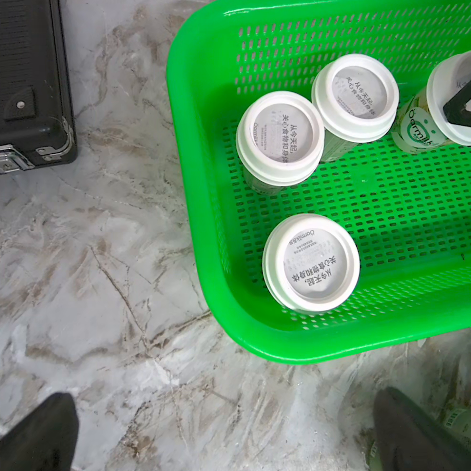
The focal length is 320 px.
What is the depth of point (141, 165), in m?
0.32
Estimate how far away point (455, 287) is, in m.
0.26
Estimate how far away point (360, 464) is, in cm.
28.1
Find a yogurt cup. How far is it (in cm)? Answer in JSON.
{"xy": [354, 87], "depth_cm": 26.8}
